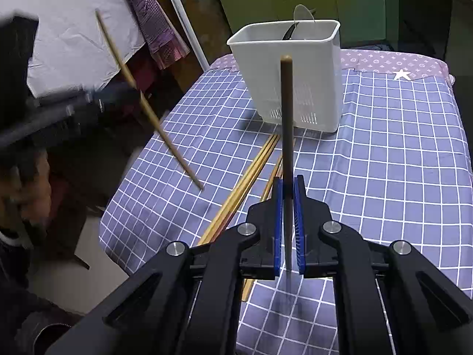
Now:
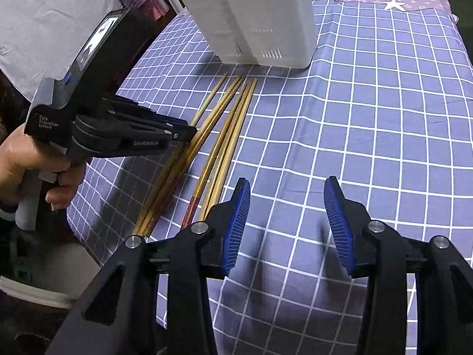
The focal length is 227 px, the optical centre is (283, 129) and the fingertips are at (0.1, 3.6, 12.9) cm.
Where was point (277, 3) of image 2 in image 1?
[320, 84]
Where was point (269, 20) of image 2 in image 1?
[311, 96]
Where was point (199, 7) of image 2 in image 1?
[254, 78]
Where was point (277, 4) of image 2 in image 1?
[320, 85]
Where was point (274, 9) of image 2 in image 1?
[317, 89]
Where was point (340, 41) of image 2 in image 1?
[360, 110]
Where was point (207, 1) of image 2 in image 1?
[263, 75]
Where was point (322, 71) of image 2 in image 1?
[347, 136]
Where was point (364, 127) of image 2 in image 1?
[378, 178]
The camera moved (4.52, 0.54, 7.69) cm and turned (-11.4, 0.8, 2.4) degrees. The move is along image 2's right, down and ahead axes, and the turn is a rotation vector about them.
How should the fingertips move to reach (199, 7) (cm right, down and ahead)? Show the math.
Same point in image 1: (254, 78)
Lens distortion: too large to triangulate
Estimated depth ≈ 21.6 cm
Right of the camera ≈ -9.6 cm
Down from the camera ≈ -13.8 cm
Offset = (right, down, depth) - fingertips = (-9.6, -13.8, 21.6) - (0.1, 3.6, 12.9) = (-9.7, -17.4, 8.7) cm
Would closing now pinch that exact spot? no
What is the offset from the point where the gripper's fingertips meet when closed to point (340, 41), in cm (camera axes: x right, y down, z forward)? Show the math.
Same point in image 1: (360, 110)
Lens distortion: too large to triangulate
Estimated depth ≈ 27.3 cm
Right of the camera ≈ 7.4 cm
Down from the camera ≈ -11.5 cm
Offset = (right, down, depth) - fingertips = (7.4, -11.5, 27.3) - (0.1, 3.6, 12.9) = (7.3, -15.1, 14.4) cm
Would closing now pinch that exact spot? no
